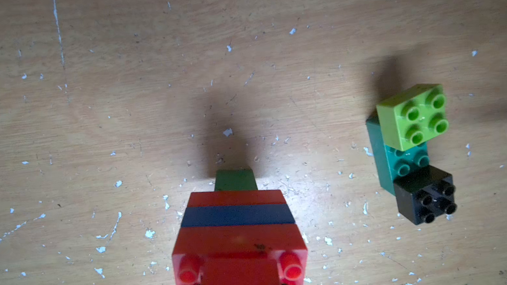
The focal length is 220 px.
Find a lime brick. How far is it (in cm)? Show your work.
Pixel: (412, 114)
Opposite edges: (402, 92), (425, 141)
Apparent span = √((425 − 402)² + (141 − 92)²) = 54 px
Physical span ≈ 3.4 cm
Depth = focal length × physical span / apparent span = 220 × 3.4 / 54 = 13.9 cm
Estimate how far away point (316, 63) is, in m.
0.164
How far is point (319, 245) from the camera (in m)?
0.224
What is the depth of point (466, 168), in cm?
20.2
